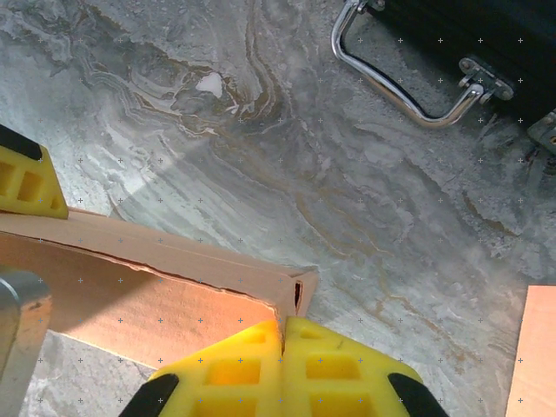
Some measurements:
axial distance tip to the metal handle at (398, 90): 0.161 meters
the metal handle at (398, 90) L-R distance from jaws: Right: 0.077 meters
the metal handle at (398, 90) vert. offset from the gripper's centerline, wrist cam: Up: 0.048 meters
